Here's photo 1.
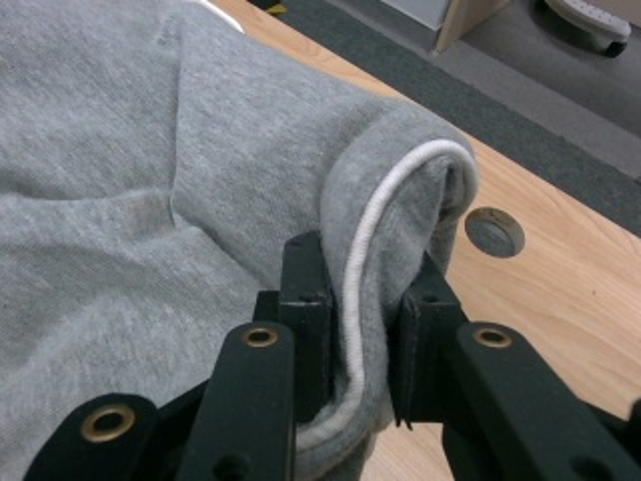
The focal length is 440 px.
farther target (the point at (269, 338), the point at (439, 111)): The point at (439, 111).
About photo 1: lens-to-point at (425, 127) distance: 90 millimeters.
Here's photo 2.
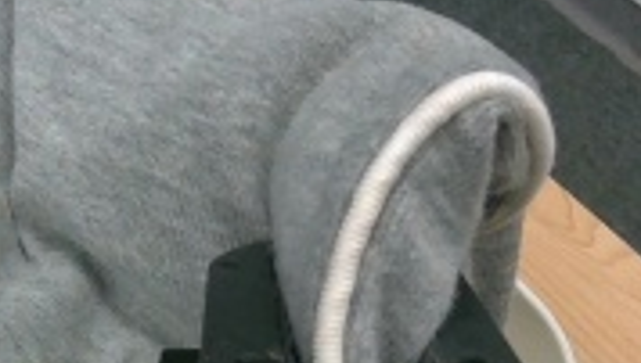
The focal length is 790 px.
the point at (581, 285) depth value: 378 millimeters.
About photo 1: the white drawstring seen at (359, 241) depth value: 81 millimeters.
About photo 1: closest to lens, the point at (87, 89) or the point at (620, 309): The point at (87, 89).
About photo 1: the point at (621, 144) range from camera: 1351 millimeters.
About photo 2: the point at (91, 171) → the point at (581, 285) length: 323 millimeters.
